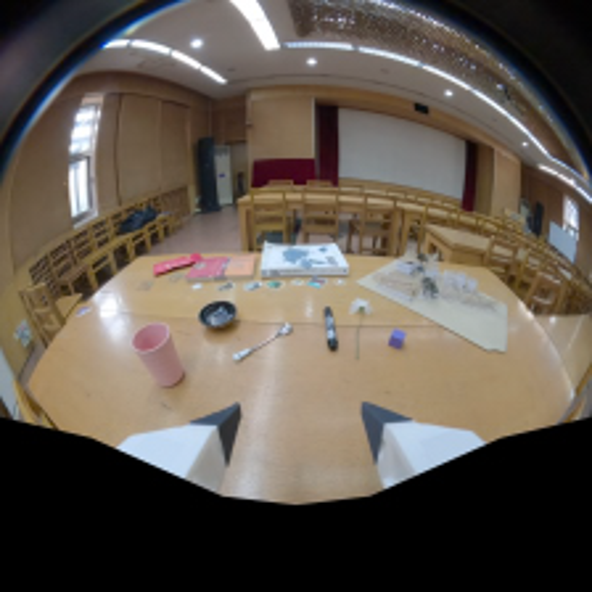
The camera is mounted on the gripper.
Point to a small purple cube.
(395,339)
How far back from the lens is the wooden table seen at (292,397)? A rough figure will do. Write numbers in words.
thirty-seven centimetres
